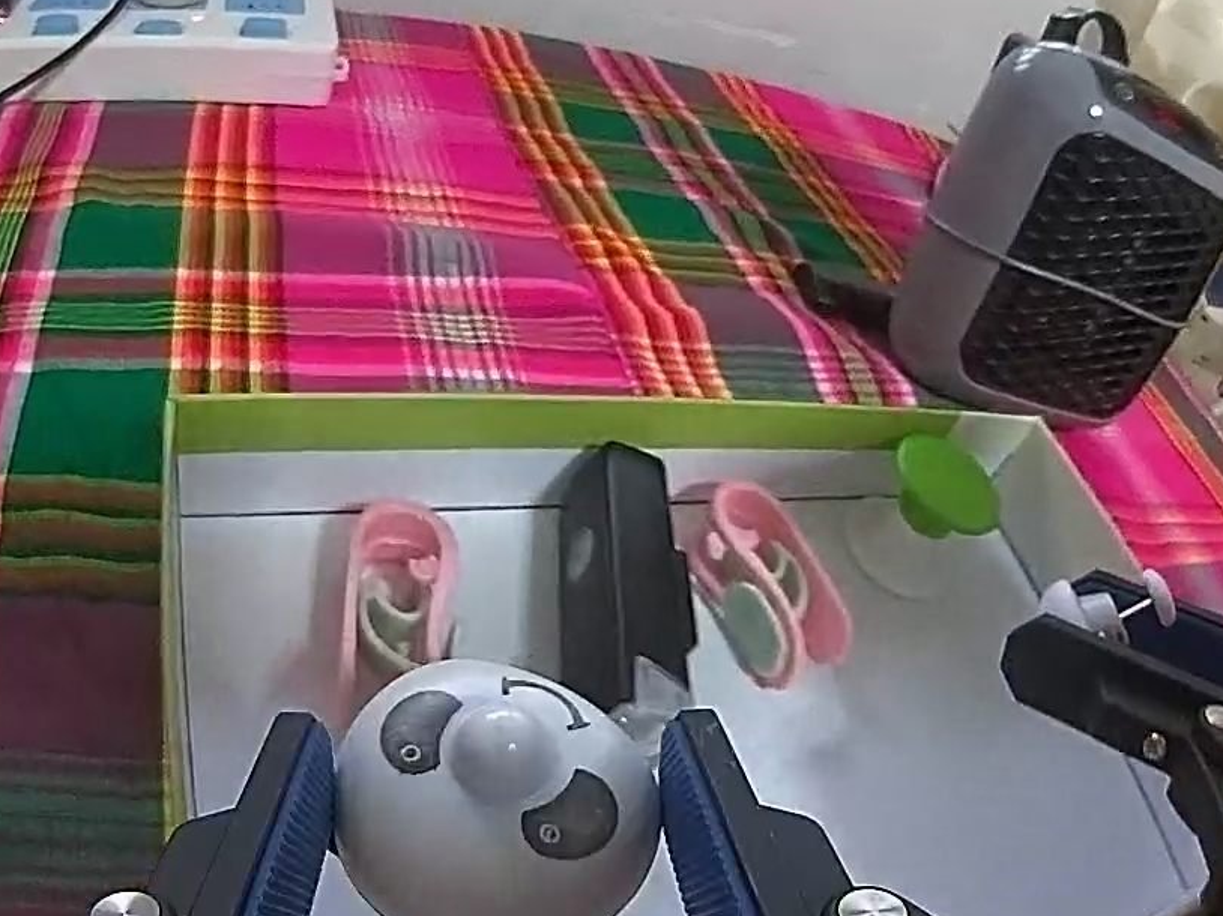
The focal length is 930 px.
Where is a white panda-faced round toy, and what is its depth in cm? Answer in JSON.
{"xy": [498, 817], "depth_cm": 10.9}
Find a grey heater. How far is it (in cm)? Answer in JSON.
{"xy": [1082, 207], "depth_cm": 23.4}
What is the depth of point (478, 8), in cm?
48.4
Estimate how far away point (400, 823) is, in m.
0.111
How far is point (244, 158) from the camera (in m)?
0.294
